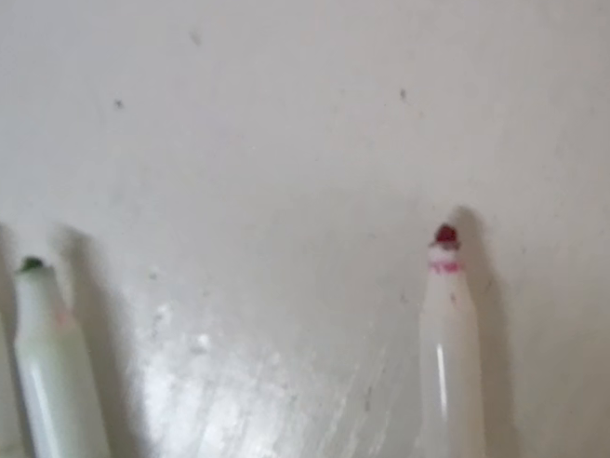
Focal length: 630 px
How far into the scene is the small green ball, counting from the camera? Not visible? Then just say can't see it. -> can't see it
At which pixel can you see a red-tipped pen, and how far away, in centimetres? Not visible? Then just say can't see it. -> (450, 394), 8.3 cm
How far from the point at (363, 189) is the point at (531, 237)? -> 2.5 cm
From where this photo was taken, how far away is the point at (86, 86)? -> 9.5 cm
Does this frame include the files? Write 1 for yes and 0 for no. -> 0
